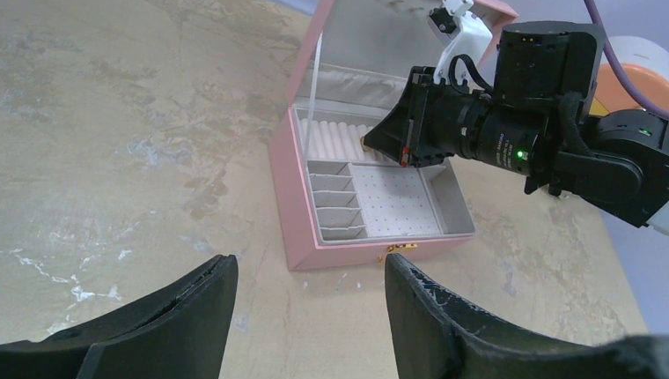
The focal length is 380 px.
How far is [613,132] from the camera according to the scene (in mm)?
270

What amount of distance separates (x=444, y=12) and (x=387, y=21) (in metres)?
0.074

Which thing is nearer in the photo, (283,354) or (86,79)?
(283,354)

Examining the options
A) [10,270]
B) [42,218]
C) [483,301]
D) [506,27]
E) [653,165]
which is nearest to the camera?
[653,165]

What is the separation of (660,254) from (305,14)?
0.829 metres

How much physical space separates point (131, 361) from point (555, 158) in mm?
300

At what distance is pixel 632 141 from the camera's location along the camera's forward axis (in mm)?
258

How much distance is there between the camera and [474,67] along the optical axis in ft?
1.186

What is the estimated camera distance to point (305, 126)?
0.447m

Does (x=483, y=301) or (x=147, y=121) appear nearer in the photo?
(x=147, y=121)

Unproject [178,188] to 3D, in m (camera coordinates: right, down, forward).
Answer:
(-0.173, -0.001, 0.415)

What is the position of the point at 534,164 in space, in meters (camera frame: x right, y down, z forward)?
(0.163, -0.020, 0.309)

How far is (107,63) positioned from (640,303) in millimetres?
986

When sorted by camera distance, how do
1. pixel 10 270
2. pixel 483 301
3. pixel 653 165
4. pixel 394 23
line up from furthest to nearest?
pixel 483 301 → pixel 394 23 → pixel 10 270 → pixel 653 165

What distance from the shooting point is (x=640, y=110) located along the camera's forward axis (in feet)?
0.963

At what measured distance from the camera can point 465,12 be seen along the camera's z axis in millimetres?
359

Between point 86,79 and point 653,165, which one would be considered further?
point 86,79

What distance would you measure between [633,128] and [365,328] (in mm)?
321

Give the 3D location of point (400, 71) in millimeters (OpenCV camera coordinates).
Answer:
(82, -146, 475)

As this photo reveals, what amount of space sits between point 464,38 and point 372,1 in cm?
10.0

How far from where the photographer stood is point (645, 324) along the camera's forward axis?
0.713 m

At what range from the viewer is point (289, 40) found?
2.016 ft

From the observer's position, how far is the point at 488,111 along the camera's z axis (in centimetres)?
33.3
